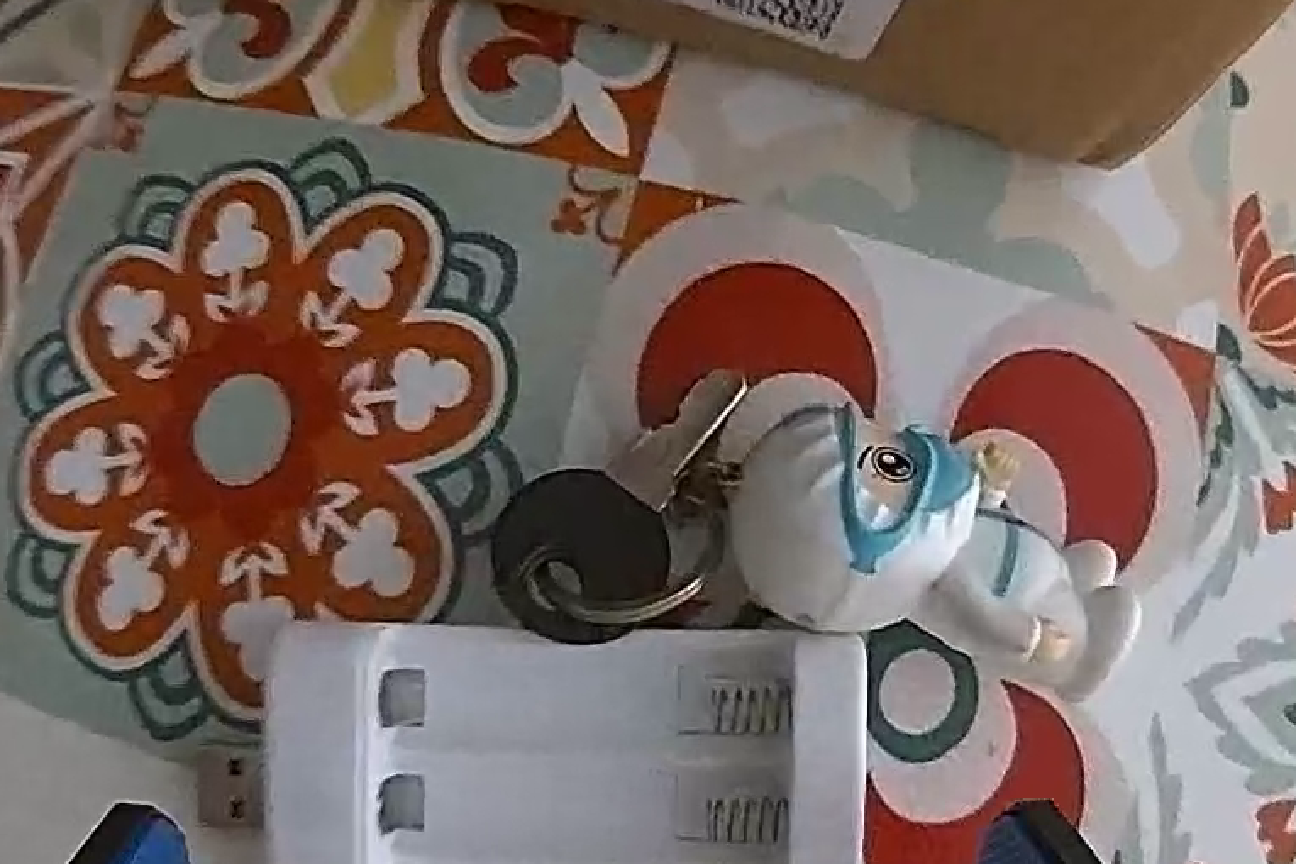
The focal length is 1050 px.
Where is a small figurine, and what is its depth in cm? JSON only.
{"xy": [852, 519], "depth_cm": 11.0}
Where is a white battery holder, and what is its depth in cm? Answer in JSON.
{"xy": [476, 802], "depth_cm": 13.0}
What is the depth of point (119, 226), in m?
0.149
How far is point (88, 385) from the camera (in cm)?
14.6
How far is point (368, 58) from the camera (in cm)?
14.8
